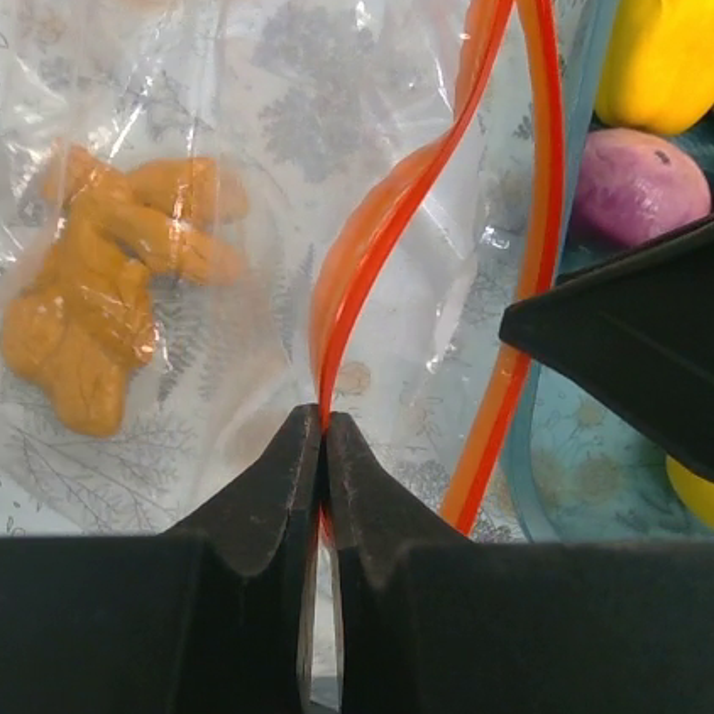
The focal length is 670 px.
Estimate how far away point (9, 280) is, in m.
0.305
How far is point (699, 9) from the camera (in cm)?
30.3
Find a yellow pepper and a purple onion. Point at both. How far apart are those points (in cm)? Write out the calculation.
Yellow pepper: pixel (679, 27), depth ≈ 30.6 cm
Purple onion: pixel (638, 183), depth ≈ 30.4 cm
Difference in the image plane ≈ 7.7 cm
Depth difference = 30.6 − 30.4 = 0.2 cm
Straight-line distance = √(difference in the image plane² + depth difference²) = √(7.7² + 0.2²) = 7.7 cm
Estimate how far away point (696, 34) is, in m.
0.309
